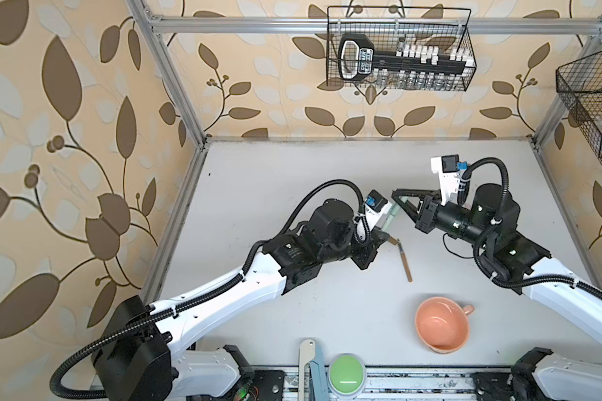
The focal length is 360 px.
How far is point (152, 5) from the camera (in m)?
0.915
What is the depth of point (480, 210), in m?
0.566
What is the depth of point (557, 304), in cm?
51.1
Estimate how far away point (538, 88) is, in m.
1.098
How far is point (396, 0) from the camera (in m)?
0.900
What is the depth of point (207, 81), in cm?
108.8
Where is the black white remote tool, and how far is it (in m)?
(357, 58), 0.844 m
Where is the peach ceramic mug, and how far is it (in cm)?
(444, 323), 83.2 cm
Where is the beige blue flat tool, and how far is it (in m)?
(311, 364), 0.758 m
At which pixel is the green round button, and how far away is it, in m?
(348, 374), 0.753 m
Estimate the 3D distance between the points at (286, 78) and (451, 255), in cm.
69.9
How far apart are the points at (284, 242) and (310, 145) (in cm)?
66.7
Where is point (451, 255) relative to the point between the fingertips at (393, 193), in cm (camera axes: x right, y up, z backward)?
10.5, -11.6, 4.8
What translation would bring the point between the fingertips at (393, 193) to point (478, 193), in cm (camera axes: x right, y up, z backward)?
12.2, 0.8, 14.1
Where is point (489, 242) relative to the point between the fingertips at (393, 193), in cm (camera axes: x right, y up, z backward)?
14.0, -7.4, 14.2
